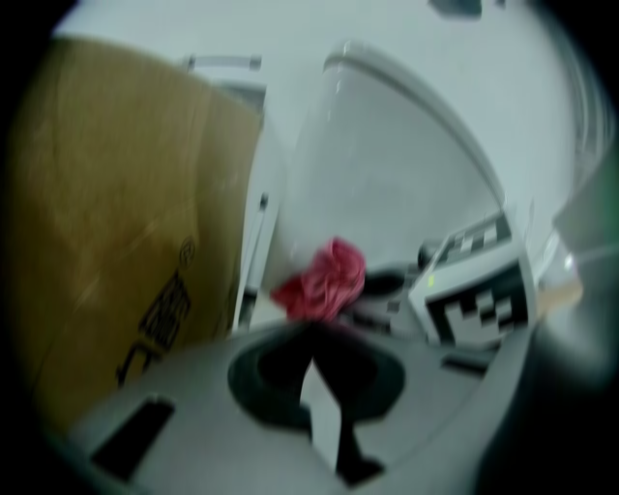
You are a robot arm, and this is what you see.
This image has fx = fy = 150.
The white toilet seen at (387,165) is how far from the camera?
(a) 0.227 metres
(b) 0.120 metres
b
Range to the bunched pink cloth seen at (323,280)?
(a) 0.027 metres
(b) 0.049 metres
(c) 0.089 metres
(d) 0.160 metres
d
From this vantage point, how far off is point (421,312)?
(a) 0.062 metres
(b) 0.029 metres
a
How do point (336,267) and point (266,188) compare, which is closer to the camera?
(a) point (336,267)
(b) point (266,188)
a
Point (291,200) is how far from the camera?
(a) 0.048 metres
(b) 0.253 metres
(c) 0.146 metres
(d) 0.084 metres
c
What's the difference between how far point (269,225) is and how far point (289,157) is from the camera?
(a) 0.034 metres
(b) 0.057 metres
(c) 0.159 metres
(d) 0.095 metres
d
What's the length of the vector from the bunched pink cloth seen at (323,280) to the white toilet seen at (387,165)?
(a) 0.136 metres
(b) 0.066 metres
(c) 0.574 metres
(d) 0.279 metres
a
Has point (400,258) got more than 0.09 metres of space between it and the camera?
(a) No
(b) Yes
b
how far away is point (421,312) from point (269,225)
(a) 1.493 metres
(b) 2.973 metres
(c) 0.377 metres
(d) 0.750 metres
c
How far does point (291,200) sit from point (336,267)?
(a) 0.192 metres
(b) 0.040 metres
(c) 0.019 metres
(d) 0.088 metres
d
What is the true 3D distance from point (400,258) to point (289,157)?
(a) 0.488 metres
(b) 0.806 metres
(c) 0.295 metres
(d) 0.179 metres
c
